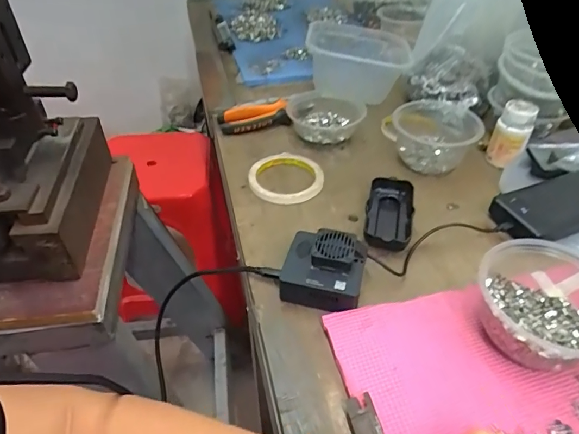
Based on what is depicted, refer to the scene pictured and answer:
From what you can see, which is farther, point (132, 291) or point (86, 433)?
point (132, 291)

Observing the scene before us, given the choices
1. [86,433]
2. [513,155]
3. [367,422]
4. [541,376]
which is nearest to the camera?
[86,433]

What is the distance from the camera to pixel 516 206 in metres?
0.49

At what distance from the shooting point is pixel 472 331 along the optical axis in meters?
0.39

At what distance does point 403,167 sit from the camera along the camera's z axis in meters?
0.58

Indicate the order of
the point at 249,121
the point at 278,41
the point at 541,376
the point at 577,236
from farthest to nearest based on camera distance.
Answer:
the point at 278,41 → the point at 249,121 → the point at 577,236 → the point at 541,376

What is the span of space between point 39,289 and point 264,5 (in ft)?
2.73

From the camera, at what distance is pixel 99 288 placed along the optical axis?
0.48m

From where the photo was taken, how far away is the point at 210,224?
3.419 feet

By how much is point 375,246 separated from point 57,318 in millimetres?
349

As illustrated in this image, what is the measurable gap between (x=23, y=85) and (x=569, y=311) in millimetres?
578

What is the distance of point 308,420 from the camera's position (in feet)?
1.12

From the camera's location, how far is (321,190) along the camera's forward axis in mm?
547

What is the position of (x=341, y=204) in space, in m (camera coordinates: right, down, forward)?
(0.065, -0.016, 0.532)

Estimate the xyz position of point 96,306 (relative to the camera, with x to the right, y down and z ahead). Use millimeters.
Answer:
(-208, 97, 466)

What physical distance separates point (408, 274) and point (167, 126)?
1.30m

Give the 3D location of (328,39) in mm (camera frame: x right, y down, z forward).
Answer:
(71, -321, 778)

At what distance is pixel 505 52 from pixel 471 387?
0.45 meters

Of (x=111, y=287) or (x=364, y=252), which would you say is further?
(x=111, y=287)

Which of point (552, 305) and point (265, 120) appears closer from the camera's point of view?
point (552, 305)

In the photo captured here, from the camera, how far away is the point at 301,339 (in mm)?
401

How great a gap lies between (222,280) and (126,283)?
0.860 ft

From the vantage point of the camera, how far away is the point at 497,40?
632 millimetres
